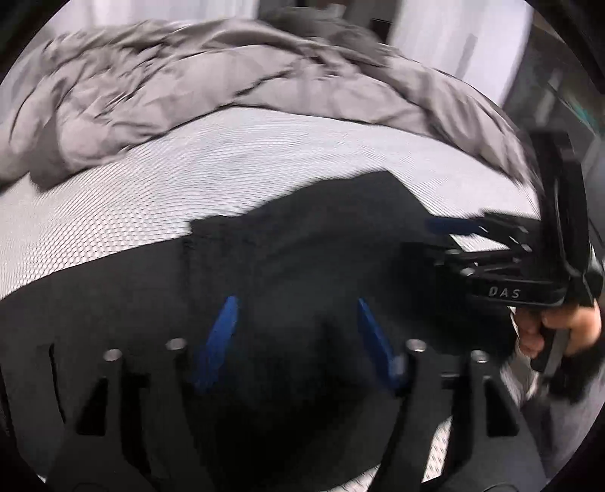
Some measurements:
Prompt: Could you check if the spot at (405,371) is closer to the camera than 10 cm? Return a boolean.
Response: true

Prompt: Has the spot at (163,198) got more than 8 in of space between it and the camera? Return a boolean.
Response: true

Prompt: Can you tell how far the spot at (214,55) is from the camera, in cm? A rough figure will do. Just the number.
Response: 40

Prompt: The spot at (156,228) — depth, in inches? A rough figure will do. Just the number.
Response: 9

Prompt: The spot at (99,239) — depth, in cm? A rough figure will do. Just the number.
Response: 21

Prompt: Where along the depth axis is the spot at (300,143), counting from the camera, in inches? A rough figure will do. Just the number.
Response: 16

